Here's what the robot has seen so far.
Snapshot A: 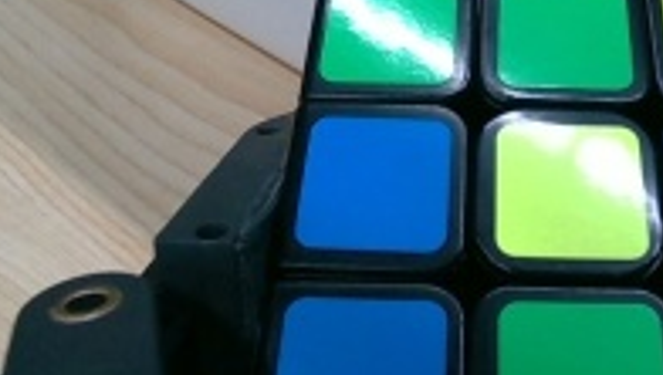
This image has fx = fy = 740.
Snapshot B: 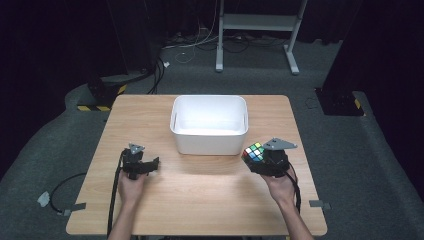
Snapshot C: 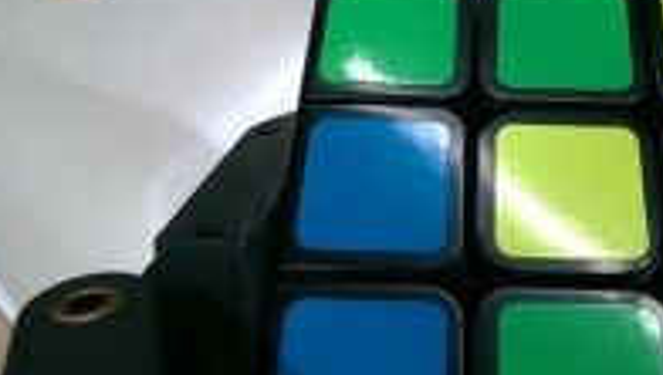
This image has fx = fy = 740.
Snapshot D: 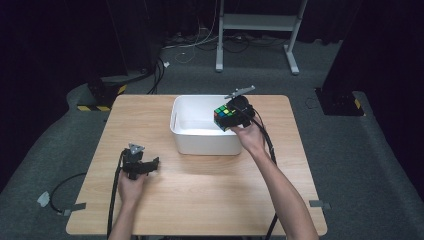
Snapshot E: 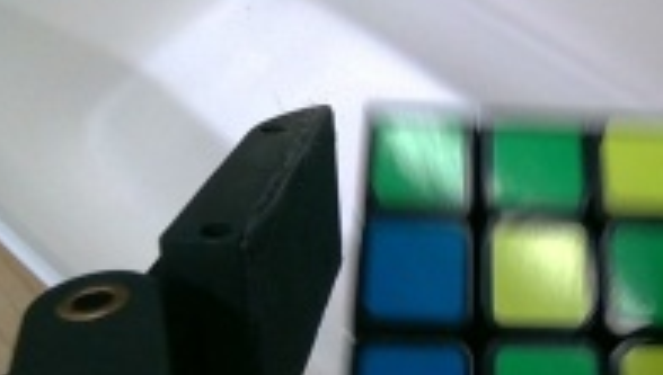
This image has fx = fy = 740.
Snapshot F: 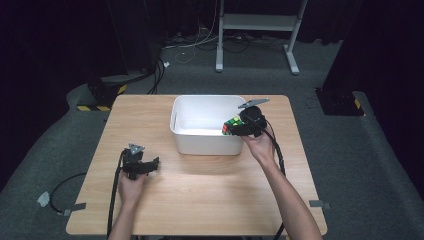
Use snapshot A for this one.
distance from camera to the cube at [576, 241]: 0.075 m
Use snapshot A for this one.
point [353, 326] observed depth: 0.074 m
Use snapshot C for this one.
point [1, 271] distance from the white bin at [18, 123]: 0.112 m
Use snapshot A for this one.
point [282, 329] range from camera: 0.076 m
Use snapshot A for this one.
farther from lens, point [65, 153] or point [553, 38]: Point [65, 153]
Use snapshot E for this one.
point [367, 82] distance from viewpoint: 0.293 m
